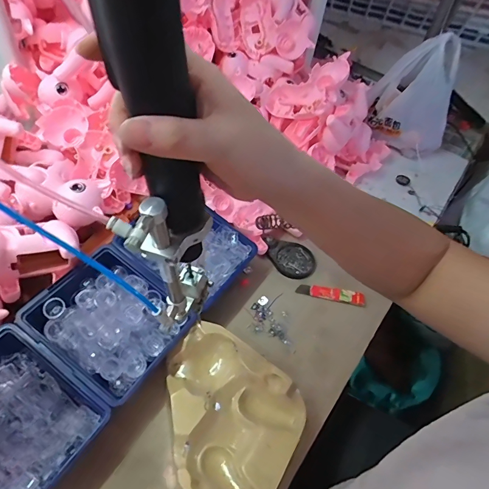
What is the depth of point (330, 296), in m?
0.556
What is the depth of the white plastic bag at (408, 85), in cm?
74.2
